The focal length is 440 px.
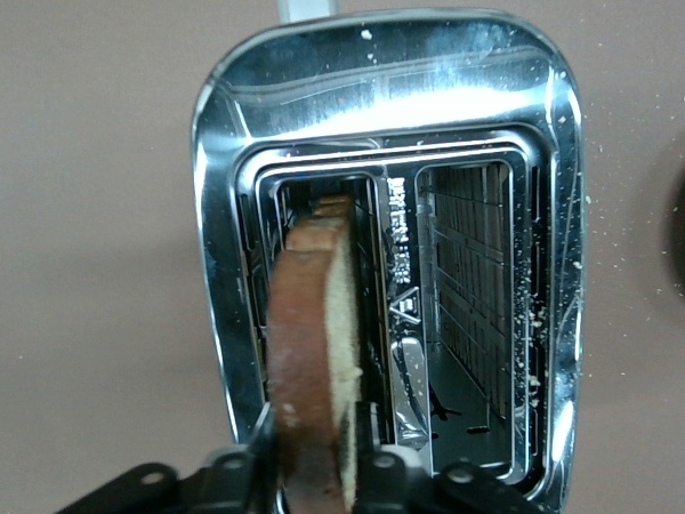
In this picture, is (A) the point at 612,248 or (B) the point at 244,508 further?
(A) the point at 612,248

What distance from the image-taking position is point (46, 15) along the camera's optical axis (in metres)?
0.31

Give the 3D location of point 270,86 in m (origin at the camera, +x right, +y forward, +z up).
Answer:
(-0.025, 0.153, 0.059)

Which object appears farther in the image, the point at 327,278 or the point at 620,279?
the point at 620,279

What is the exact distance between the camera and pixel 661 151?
13.96 inches

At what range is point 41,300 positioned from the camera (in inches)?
13.66

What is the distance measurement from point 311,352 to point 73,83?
30.3 cm

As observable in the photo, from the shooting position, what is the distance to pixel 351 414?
0.489 feet

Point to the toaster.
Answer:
(549,209)

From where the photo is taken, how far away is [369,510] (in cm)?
9.0

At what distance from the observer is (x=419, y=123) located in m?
0.16

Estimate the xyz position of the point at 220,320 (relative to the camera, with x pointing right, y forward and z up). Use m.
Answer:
(-0.047, 0.171, -0.024)

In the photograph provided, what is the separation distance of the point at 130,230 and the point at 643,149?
1.352 feet

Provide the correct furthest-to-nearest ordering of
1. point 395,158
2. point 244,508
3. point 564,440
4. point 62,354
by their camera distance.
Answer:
point 62,354
point 564,440
point 395,158
point 244,508

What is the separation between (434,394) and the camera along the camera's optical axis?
0.795 ft

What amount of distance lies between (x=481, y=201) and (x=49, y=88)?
1.021ft

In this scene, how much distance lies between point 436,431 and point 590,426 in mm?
276

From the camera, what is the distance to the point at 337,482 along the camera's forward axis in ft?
0.43

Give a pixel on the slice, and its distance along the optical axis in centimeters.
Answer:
(314, 346), 12.7 centimeters
